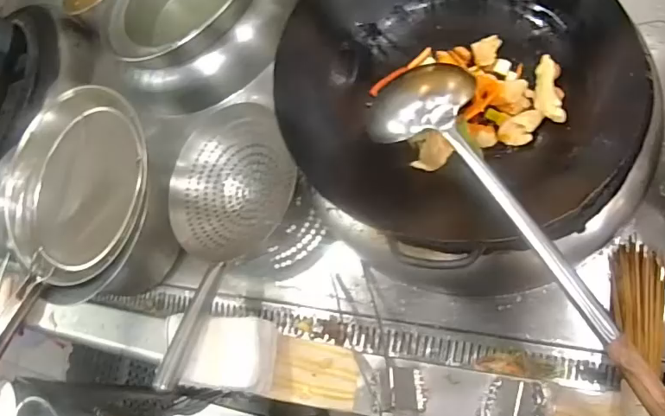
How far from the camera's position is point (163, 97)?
983 millimetres

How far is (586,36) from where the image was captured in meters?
0.602

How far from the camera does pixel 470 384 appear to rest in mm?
629

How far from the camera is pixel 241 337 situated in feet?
2.250

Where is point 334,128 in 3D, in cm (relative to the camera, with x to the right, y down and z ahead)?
(0.1, -9.5, 63.5)

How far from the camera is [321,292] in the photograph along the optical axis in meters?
0.790

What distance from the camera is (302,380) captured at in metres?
0.699

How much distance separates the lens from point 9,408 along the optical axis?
78.4 centimetres

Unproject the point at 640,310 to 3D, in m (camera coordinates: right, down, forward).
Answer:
(0.386, 0.119, 0.583)

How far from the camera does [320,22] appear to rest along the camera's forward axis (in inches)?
25.55

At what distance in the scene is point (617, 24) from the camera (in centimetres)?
59.2
